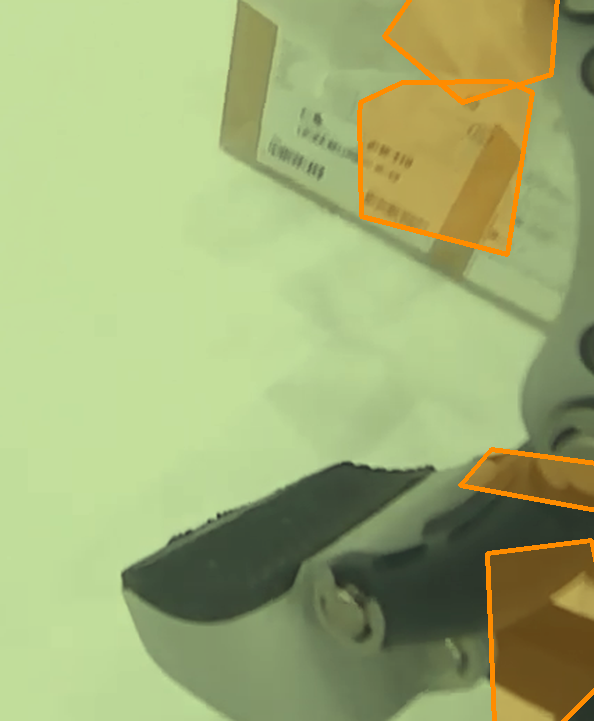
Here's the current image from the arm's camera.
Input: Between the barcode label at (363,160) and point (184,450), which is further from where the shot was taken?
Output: the barcode label at (363,160)
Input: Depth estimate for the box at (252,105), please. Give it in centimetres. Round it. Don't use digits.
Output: thirty-three centimetres
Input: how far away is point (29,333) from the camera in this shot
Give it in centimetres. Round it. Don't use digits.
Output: twenty-eight centimetres
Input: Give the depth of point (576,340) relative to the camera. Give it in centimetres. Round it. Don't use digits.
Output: seven centimetres
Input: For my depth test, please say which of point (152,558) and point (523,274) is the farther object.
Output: point (523,274)
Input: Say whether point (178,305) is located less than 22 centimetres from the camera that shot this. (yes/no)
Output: no
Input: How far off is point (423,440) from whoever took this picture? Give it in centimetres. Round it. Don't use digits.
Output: thirty centimetres
